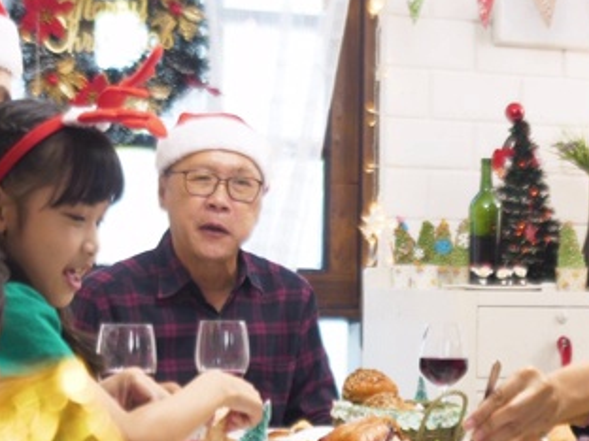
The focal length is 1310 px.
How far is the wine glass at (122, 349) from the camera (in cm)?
218.2
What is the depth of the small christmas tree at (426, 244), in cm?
471.5
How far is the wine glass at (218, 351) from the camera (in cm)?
221.5
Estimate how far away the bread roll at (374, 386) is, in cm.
279.5
